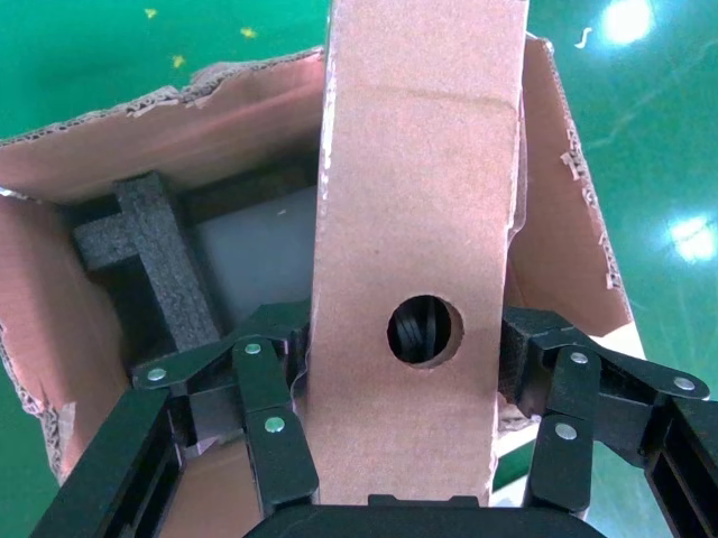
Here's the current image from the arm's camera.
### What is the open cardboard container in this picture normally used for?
It is normally used for storing, packing or shipping things.

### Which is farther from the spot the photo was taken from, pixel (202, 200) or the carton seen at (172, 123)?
Pixel (202, 200) sits farther back.

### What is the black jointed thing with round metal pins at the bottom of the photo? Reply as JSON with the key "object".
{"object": "robot gripper"}

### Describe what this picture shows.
A black gripper holds a brown cardboard piece with a round hole in it above an open cardboard box on a shiny green surface.

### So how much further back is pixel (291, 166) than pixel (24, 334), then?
Roughly 25.5 cm.

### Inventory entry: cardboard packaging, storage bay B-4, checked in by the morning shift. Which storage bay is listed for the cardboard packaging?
Storage bay B-4

